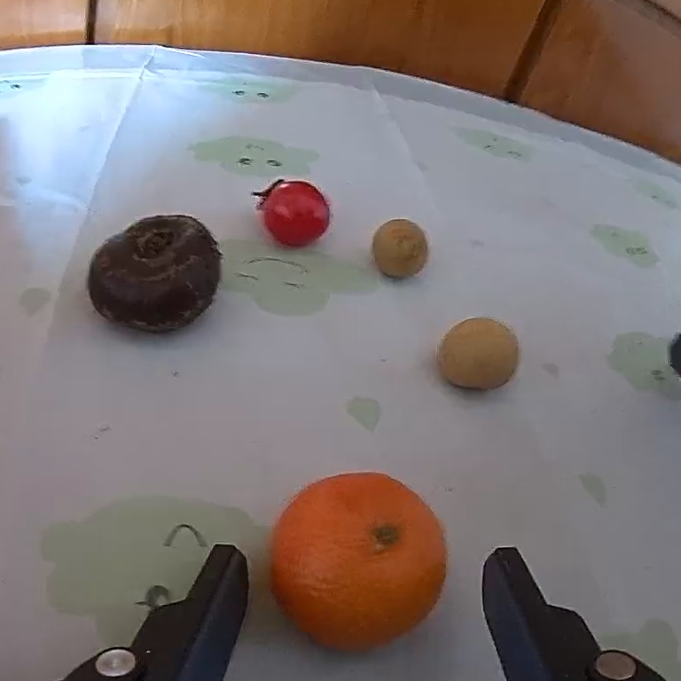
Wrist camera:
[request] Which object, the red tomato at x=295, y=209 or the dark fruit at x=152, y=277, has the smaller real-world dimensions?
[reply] the red tomato
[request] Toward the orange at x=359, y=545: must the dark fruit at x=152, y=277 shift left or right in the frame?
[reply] right
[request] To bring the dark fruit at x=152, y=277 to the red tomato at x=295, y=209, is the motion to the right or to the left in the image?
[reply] right
